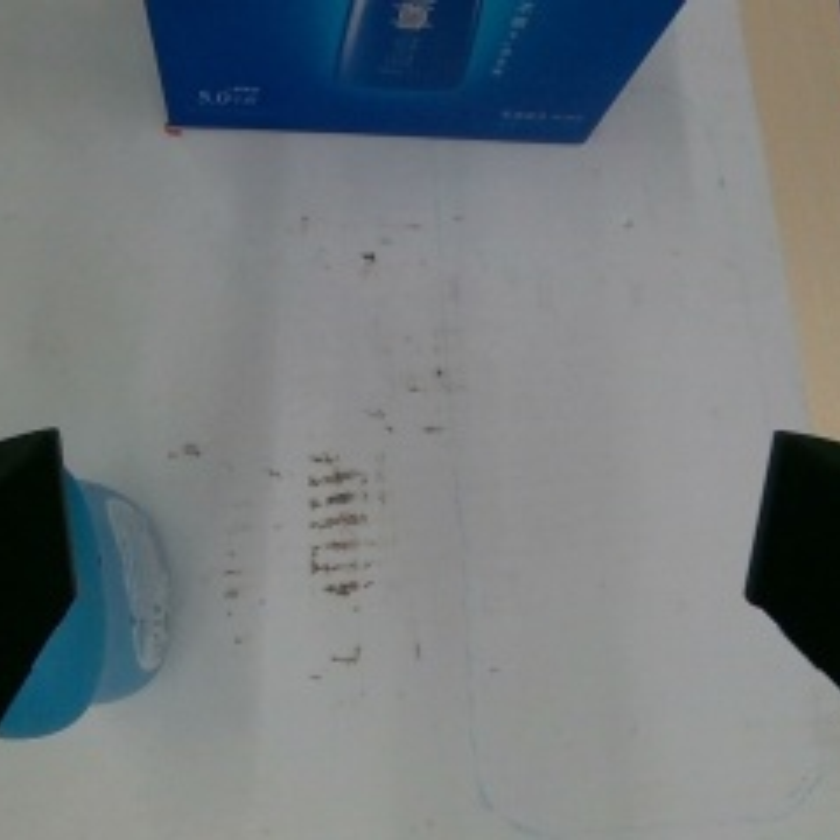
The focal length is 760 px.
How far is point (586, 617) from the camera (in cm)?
38.7
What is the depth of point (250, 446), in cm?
39.5
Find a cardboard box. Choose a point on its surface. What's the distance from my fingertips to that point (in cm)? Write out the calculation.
Where the fingertips would meet: pixel (398, 463), depth ≈ 11.2 cm
Cardboard box: pixel (435, 68), depth ≈ 38.6 cm
Forward = object depth − fingertip depth = 38.6 − 11.2 = 27.4 cm
Right of the fingertips ≈ 4.1 cm
Down from the fingertips ≈ -18.5 cm
Distance = √(forward² + right² + down²) = √(27.4² + 4.1² + (-18.5)²) = 33.3 cm
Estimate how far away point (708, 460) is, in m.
0.41
